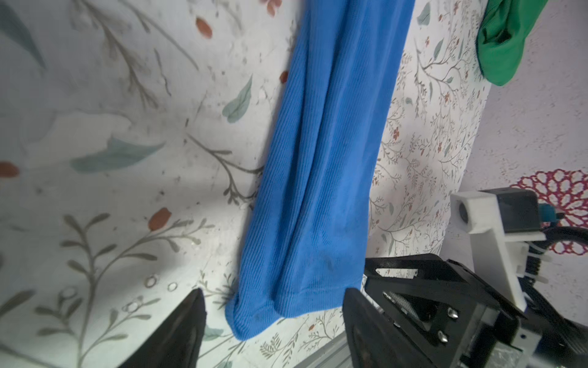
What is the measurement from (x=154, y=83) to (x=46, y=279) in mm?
83

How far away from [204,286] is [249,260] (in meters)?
0.029

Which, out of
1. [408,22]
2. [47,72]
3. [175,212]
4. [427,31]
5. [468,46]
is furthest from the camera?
[468,46]

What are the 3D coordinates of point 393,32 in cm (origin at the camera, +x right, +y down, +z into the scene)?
(9.3, -11.2, 16.5)

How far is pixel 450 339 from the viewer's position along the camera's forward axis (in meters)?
0.158

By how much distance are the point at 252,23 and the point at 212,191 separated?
84mm

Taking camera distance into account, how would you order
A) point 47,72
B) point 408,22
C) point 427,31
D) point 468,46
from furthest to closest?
point 468,46 → point 427,31 → point 408,22 → point 47,72

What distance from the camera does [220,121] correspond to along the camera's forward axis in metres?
0.106

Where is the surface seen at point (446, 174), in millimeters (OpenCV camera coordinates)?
(327, -13, 397)

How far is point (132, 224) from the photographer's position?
0.303ft

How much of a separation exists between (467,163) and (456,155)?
0.231 m

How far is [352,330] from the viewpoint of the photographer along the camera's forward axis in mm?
85

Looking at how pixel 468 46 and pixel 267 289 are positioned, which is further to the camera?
pixel 468 46

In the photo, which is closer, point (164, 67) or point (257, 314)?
point (164, 67)

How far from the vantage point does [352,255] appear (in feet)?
0.621

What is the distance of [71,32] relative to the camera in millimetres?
69

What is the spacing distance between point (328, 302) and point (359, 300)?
0.343 feet

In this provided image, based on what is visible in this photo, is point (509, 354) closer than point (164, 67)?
No

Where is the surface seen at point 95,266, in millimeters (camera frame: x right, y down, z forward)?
(-77, 33, 87)

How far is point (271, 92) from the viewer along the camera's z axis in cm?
12.0

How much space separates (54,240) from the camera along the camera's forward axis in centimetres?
7.8

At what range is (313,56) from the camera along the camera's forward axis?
4.73 inches

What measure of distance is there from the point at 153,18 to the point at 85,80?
34 millimetres
